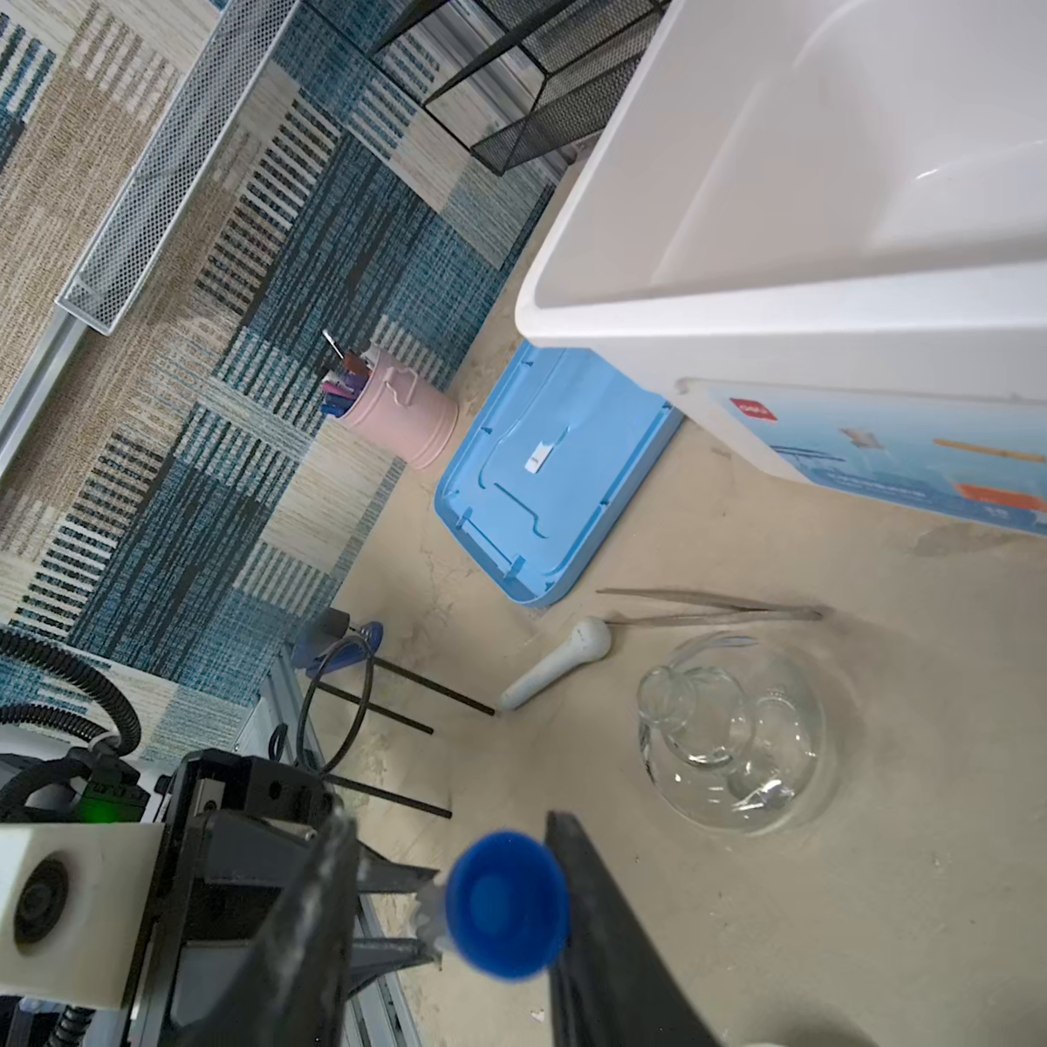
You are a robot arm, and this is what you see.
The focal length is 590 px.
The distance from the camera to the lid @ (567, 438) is 19 in.
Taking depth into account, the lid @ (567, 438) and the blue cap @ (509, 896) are 17 in apart.
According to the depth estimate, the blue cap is 3 in from the camera.
